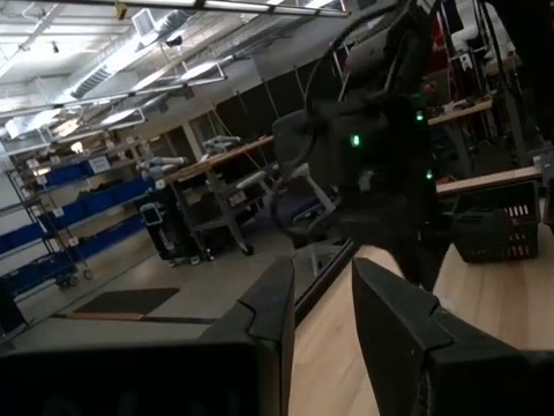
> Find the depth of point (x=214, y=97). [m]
5.12 m
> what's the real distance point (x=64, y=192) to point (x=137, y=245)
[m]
1.14 m
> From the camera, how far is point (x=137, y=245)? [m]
5.39 m
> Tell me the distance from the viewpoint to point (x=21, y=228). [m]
4.66 m
